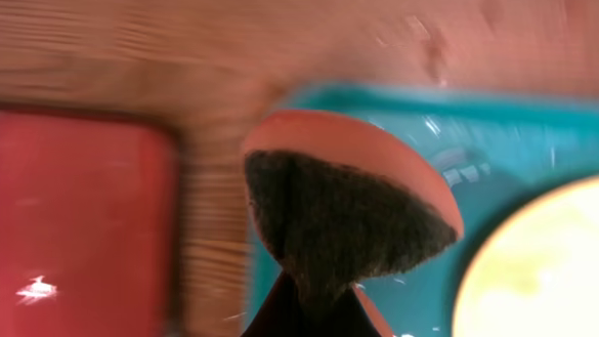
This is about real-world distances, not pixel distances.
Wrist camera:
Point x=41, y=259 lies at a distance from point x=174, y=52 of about 18.9 cm.
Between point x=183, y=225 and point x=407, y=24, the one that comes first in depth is point x=407, y=24.
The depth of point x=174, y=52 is 22.8 cm.
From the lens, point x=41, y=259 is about 26.0 cm away.
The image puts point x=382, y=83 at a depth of 20.7 cm.
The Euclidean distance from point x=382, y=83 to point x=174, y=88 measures 14.1 cm.
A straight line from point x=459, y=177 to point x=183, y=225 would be 19.0 cm long.
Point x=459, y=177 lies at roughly 20.4 cm from the camera.
